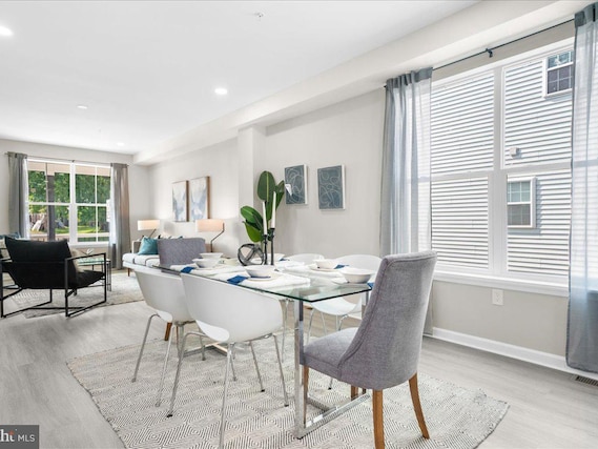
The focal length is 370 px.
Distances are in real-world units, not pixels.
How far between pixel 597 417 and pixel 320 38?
323 cm

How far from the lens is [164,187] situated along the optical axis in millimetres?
8078

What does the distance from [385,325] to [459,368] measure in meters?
1.52

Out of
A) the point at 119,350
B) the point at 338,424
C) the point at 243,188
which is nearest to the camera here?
the point at 338,424

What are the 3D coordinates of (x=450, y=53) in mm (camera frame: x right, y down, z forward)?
(1242, -1405, 2993)

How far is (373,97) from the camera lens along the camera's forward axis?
3.80 meters

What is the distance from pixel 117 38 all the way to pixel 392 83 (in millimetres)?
2475

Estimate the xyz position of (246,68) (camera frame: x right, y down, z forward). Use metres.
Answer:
(-0.54, -1.60, 3.79)

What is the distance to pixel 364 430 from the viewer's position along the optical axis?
1.86 meters

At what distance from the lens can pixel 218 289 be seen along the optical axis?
1718 millimetres

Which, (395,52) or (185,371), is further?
(395,52)

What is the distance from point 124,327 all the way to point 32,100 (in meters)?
3.19

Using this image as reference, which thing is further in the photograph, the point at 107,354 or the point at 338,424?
the point at 107,354

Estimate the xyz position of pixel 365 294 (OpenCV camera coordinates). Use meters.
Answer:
(0.42, 0.44, 2.30)

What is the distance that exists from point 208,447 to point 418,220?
7.94 feet

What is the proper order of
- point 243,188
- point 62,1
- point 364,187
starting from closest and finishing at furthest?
point 62,1, point 364,187, point 243,188

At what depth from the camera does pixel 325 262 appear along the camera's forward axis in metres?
2.32

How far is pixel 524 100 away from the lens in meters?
2.87

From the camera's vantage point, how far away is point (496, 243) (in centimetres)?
299

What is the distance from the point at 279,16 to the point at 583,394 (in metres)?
3.27

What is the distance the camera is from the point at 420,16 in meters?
2.81

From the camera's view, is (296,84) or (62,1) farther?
(296,84)

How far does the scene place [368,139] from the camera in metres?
3.84
